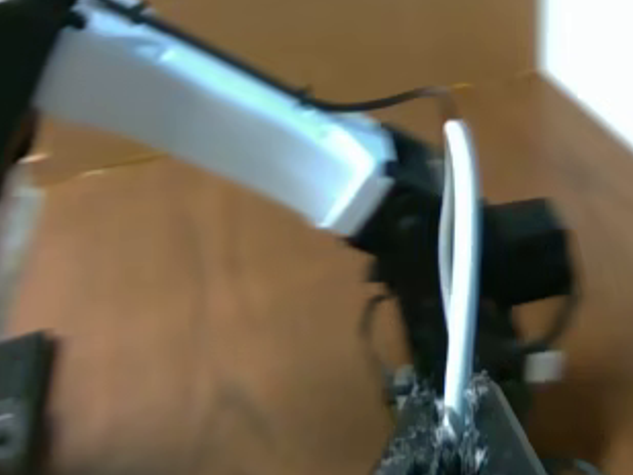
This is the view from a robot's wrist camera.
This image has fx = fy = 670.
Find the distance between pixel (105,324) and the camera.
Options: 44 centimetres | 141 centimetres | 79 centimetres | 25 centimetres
79 centimetres
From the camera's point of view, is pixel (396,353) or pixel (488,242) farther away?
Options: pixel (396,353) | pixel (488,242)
pixel (396,353)
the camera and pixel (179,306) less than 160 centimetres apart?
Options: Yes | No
Yes
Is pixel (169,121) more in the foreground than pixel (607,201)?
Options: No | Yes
Yes
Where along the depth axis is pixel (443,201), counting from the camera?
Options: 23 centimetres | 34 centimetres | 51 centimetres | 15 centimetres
34 centimetres
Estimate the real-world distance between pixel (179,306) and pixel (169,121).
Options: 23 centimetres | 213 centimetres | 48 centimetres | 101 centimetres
48 centimetres
